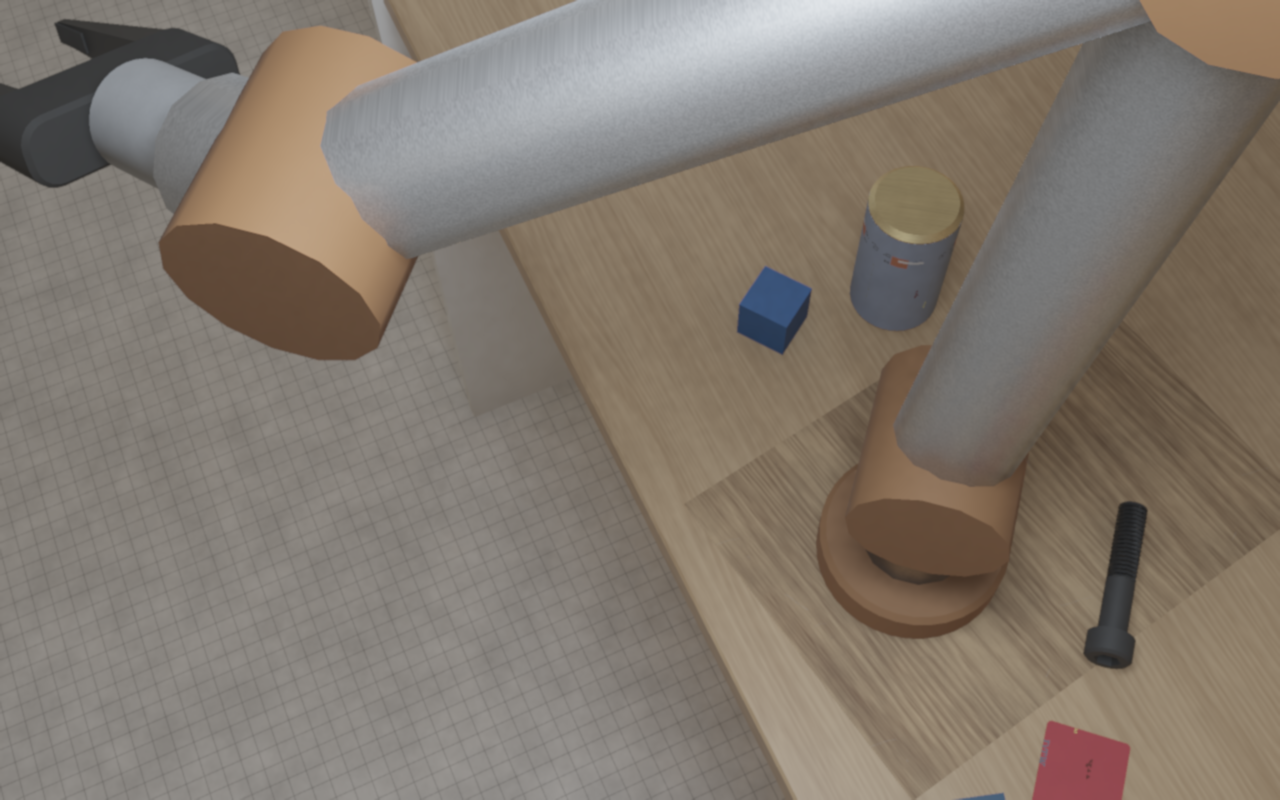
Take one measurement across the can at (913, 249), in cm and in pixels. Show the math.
Actual size ≈ 6.3 cm
Edge pixels: (860, 238), (950, 258)
Apparent size = √((950 − 860)² + (258 − 238)²) = 92 px
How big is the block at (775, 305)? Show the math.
Actual size ≈ 5.3 cm
Edge pixels: (757, 342), (789, 278)
Apparent size = √((789 − 757)² + (342 − 278)²) = 72 px
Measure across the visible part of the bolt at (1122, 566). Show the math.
Actual size ≈ 11.6 cm
Edge pixels: (1106, 667), (1133, 501)
Apparent size = √((1133 − 1106)² + (667 − 501)²) = 168 px
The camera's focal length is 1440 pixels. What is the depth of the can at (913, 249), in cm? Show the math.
Depth = focal length × actual size ÷ apparent size = 1440 × 6.3 ÷ 92 = 98.6 cm
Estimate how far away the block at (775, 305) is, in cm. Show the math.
Depth = focal length × actual size ÷ apparent size = 1440 × 5.3 ÷ 72 = 106.0 cm
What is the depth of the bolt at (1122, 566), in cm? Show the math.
Depth = focal length × actual size ÷ apparent size = 1440 × 11.6 ÷ 168 = 99.4 cm
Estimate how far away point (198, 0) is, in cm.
234.1
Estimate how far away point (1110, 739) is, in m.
0.927
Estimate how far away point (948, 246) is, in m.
0.991
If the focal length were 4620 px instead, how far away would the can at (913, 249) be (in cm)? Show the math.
Depth = focal length × actual size ÷ apparent size = 4620 × 6.3 ÷ 92 = 316.4 cm
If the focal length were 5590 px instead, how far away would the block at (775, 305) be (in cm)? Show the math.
Depth = focal length × actual size ÷ apparent size = 5590 × 5.3 ÷ 72 = 411.5 cm
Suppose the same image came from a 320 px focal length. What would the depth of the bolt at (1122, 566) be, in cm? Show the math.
Depth = focal length × actual size ÷ apparent size = 320 × 11.6 ÷ 168 = 22.1 cm
